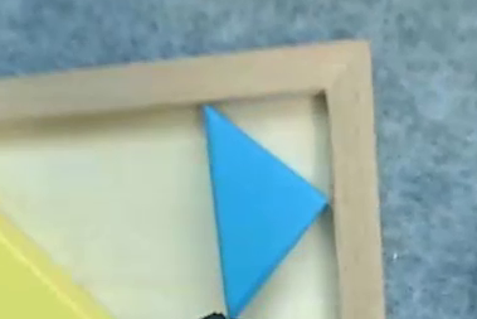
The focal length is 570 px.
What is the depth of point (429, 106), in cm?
12.5
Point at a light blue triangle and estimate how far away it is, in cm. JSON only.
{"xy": [266, 206], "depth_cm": 11.8}
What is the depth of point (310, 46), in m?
0.128
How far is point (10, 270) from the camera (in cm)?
13.0
